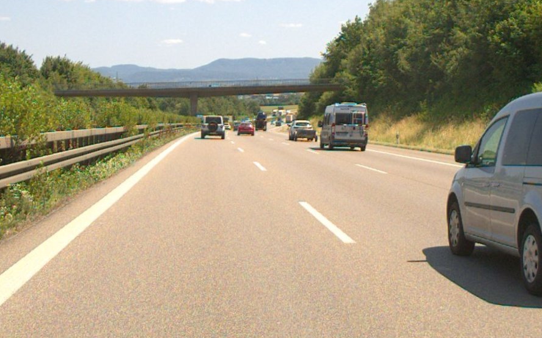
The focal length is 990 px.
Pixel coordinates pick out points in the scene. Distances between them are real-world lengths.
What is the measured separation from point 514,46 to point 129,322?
62528mm

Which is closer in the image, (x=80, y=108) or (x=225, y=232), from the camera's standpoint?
(x=225, y=232)

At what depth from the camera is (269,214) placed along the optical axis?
52.3 ft

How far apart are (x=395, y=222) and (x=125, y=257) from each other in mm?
5629

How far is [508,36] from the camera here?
224 ft

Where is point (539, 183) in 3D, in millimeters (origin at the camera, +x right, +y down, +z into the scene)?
(2385, 122, 8920)

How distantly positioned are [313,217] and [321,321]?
8233 mm

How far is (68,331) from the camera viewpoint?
6937 millimetres

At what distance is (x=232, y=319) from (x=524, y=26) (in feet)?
196

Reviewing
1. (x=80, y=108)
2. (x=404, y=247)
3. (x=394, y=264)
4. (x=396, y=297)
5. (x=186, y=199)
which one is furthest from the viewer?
(x=80, y=108)

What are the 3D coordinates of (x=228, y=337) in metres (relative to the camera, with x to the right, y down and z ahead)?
(-0.29, 1.10, 6.82)

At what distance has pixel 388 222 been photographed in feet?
49.4

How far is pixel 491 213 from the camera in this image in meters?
10.5

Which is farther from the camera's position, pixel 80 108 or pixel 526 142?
pixel 80 108

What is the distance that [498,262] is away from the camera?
10.3 metres

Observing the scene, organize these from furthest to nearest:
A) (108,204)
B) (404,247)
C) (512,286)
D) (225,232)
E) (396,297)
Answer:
(108,204) > (225,232) > (404,247) > (512,286) > (396,297)

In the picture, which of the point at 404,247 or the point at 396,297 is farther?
the point at 404,247

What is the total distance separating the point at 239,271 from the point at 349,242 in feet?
9.16

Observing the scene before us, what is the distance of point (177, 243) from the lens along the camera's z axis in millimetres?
11930

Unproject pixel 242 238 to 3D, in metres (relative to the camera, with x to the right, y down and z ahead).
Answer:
(-0.36, 0.84, 12.62)

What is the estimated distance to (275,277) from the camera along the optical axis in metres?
9.44

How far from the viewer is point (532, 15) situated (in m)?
60.9

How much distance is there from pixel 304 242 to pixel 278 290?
11.4 feet
